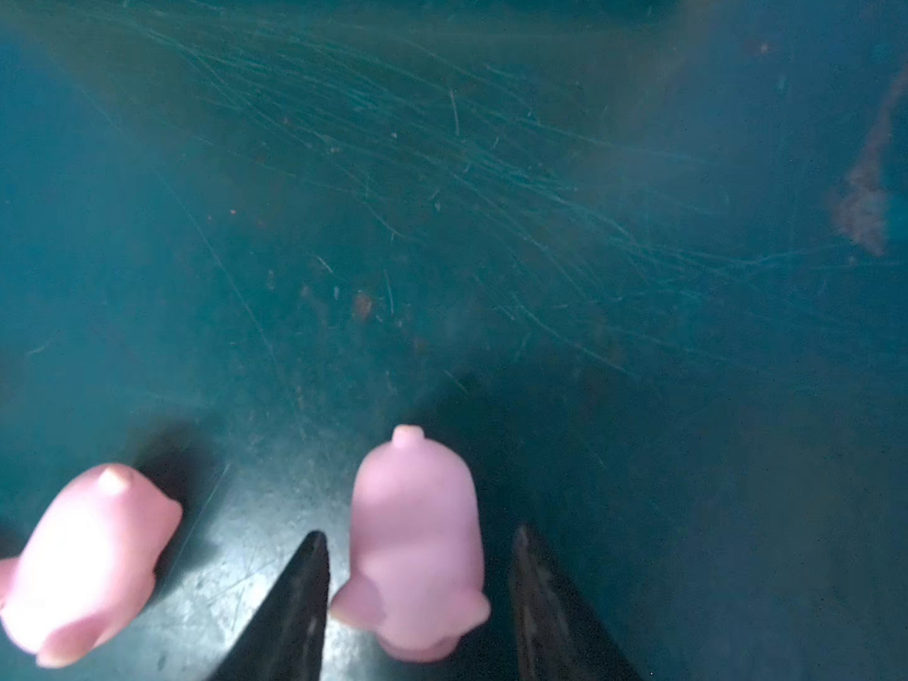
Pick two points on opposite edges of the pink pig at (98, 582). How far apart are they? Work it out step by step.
True size ≈ 3.4 cm
Opposite edges: (41, 518), (132, 619)
Apparent size = √((132 - 41)² + (619 - 518)²) = 136 px
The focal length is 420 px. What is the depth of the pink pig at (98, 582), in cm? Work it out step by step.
Distance = focal length × true size / apparent size = 420 × 3.4 / 136 = 10.5 cm
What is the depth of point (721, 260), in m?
0.12
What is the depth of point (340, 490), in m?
0.12
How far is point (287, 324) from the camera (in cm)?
13.0
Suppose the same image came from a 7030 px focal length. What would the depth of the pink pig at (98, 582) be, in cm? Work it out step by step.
Distance = focal length × true size / apparent size = 7030 × 3.4 / 136 = 175.8 cm
